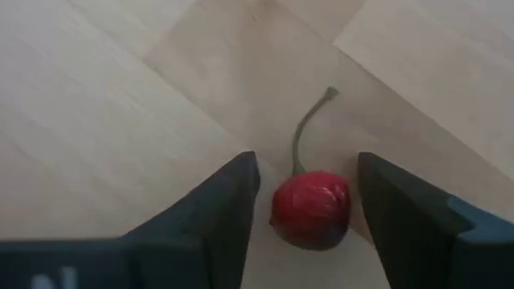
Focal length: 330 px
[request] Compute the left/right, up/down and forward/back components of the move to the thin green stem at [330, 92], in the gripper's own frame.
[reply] right: 0.005 m; up: 0.023 m; forward: 0.015 m
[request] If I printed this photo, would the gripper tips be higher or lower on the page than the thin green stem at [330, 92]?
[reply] lower
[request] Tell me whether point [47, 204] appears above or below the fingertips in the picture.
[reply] below
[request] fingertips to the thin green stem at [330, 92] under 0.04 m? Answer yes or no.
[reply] yes
